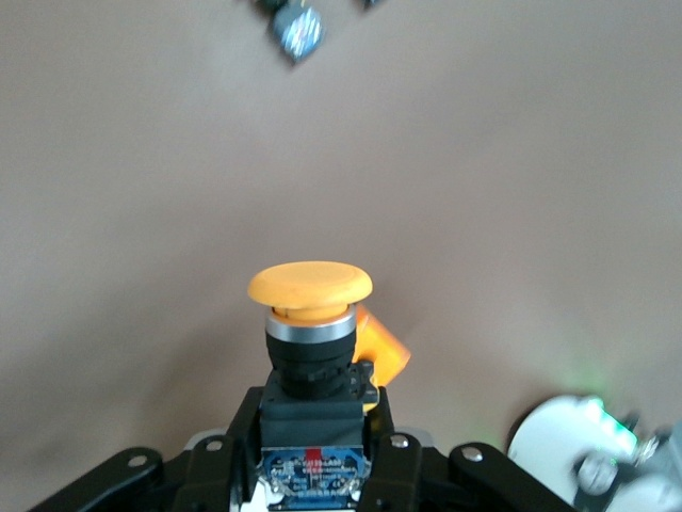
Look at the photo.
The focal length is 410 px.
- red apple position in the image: Can't see any red apple.
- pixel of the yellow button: <308, 286>
